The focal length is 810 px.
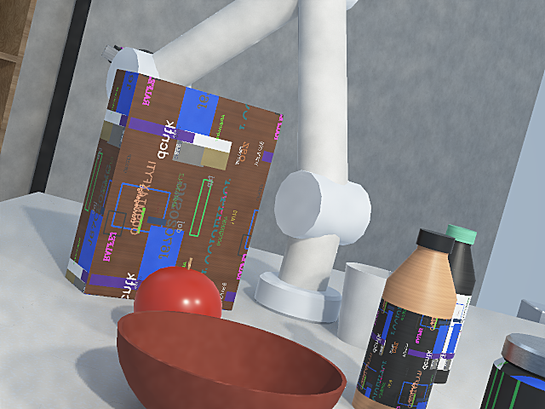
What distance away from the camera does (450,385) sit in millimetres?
839

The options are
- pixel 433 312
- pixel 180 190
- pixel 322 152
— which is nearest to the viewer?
pixel 433 312

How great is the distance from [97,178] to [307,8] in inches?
14.35

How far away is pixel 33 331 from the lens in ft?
2.135

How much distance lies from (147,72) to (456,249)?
0.484 meters

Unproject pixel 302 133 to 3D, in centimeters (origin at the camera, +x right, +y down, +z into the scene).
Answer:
(3.7, -8.7, 99.3)

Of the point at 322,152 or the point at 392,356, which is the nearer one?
the point at 392,356

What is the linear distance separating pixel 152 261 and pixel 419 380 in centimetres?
31.9

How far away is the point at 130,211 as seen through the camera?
32.22 inches

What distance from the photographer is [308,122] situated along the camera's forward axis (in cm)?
98.9

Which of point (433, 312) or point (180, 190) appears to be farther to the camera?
point (180, 190)

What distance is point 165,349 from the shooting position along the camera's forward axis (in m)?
0.597

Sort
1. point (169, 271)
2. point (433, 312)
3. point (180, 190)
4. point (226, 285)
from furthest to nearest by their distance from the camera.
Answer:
1. point (226, 285)
2. point (180, 190)
3. point (169, 271)
4. point (433, 312)

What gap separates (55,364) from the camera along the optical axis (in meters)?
0.591

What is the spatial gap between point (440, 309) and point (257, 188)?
0.999ft

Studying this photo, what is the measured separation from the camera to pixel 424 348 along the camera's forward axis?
650mm

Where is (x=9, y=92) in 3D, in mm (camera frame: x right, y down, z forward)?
(-728, -310, 2253)

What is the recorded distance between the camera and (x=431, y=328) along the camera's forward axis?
0.649 m

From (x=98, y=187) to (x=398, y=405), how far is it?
1.225 ft

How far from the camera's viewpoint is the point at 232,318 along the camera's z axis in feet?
2.877

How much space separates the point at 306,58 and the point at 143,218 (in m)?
0.317

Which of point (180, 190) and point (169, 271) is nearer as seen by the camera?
point (169, 271)

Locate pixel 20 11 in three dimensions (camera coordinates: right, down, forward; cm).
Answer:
(-70.4, -53.8, 226.7)
